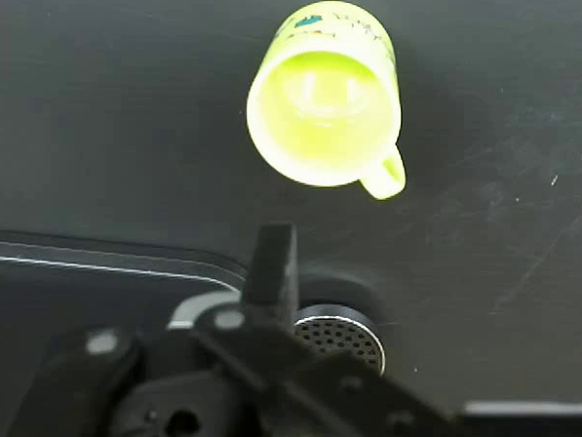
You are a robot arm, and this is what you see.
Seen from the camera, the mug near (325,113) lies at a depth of 482 millimeters.
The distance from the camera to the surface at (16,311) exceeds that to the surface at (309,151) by 110 millimeters.
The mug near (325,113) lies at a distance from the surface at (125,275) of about 210 millimeters.
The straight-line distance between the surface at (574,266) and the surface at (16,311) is 418 millimeters.
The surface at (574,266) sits 544 millimeters from the camera.
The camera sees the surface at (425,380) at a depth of 621 millimeters.
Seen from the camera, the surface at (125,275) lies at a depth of 574 millimeters.
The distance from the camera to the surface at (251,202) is 542 millimeters.
